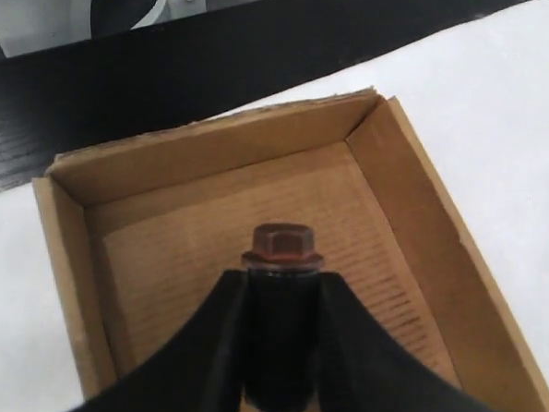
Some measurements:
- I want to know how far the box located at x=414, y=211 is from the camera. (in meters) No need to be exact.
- That's 0.21 m.
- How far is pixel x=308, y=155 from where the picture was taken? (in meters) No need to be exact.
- I'd say 0.23 m.
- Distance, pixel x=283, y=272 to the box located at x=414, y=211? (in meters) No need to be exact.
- I get 0.13 m.
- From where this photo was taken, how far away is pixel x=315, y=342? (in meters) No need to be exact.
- The camera is 0.11 m from pixel x=315, y=342.
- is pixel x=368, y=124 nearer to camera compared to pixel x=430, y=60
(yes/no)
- yes
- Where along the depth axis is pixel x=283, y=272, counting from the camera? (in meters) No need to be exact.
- Approximately 0.10 m.
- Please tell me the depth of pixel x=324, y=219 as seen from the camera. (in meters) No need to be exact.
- About 0.22 m.
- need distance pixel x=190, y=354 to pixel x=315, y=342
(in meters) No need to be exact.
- It comes to 0.04 m.
